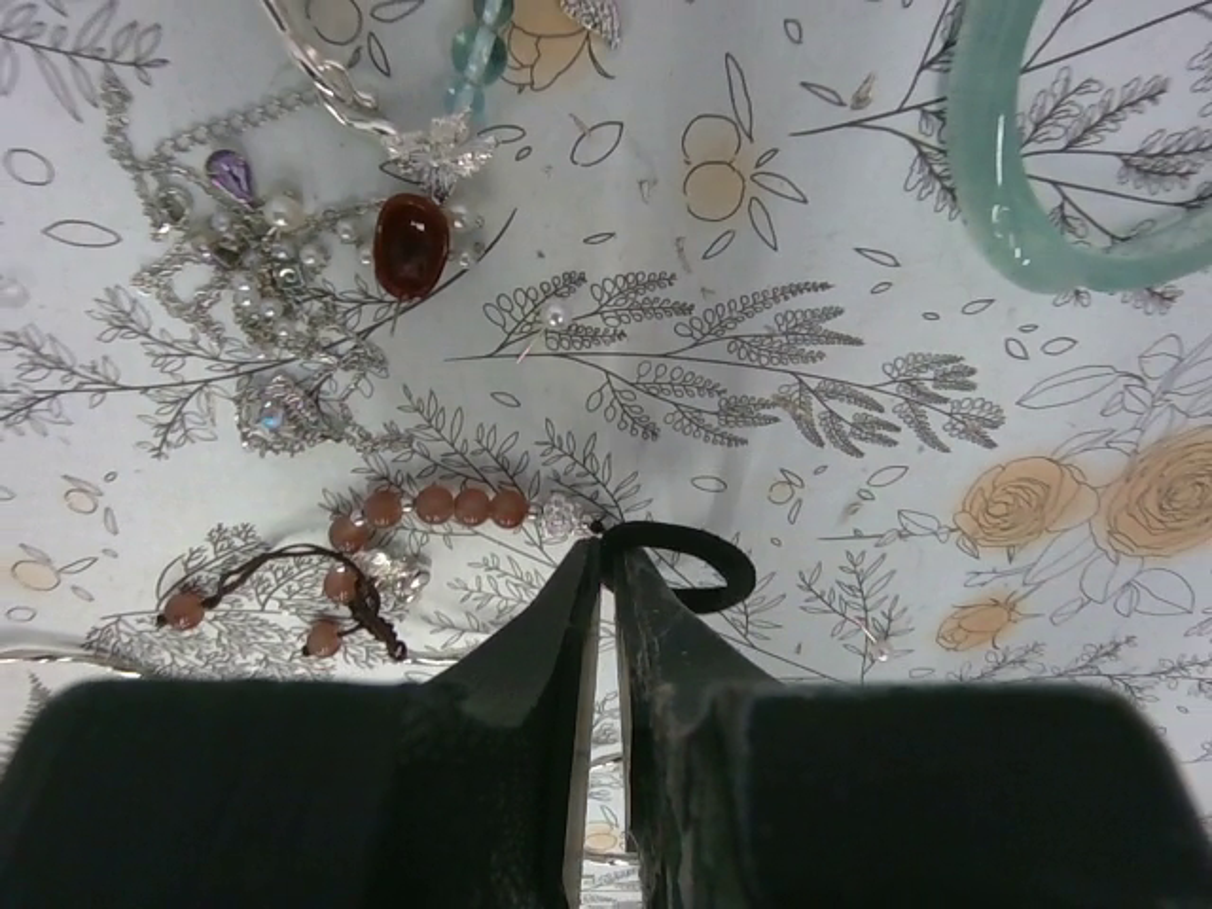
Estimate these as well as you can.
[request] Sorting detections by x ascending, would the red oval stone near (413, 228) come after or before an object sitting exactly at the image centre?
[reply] Before
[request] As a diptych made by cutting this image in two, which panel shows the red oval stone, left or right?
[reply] Left
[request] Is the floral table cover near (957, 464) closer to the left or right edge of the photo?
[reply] Right
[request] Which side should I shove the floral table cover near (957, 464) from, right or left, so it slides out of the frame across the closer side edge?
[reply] Left
